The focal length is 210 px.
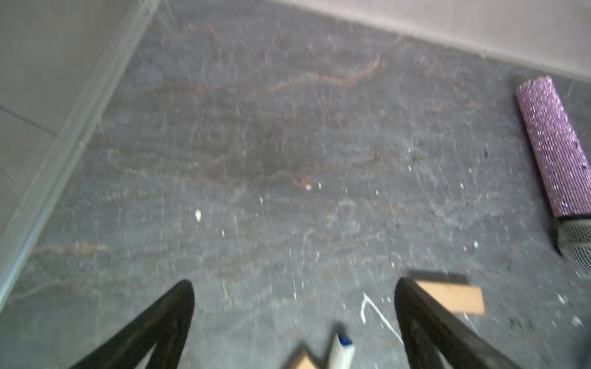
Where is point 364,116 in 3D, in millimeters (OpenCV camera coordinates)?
(97, -76, 288)

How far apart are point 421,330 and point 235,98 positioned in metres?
0.281

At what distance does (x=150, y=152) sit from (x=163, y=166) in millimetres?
25

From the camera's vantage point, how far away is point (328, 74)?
30.1 centimetres

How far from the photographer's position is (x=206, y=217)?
233 mm

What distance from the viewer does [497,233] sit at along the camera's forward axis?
10.24 inches

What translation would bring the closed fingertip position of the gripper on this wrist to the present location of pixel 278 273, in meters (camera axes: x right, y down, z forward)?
(-0.017, 0.050, 0.130)

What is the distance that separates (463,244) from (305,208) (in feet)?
0.647

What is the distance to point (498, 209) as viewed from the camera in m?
0.269

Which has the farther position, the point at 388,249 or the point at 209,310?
the point at 388,249

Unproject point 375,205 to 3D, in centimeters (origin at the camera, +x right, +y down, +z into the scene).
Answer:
(10.0, 3.5, 25.5)

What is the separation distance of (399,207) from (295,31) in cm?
28.2

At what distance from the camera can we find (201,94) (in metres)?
0.274

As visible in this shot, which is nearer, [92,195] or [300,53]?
[92,195]

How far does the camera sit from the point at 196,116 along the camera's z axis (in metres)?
0.265

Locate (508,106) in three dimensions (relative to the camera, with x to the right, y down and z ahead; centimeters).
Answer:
(32.9, -9.8, 31.7)

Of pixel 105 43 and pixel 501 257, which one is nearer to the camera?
pixel 501 257

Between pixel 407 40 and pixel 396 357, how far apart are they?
1.335 ft

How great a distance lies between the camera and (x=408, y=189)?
26.5 centimetres

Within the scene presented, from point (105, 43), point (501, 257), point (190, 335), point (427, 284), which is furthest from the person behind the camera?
point (105, 43)

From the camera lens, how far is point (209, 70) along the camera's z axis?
0.285m

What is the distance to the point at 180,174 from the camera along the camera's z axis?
24.4 cm

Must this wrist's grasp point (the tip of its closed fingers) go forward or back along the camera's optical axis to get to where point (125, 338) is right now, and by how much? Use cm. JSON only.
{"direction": "back", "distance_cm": 3.4}

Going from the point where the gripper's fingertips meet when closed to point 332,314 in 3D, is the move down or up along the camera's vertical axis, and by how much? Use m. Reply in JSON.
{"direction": "down", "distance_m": 0.087}

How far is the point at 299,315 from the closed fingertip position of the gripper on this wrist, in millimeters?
149

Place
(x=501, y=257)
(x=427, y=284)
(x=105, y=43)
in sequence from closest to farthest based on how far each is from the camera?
1. (x=427, y=284)
2. (x=501, y=257)
3. (x=105, y=43)

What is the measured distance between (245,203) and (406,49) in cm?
33.2
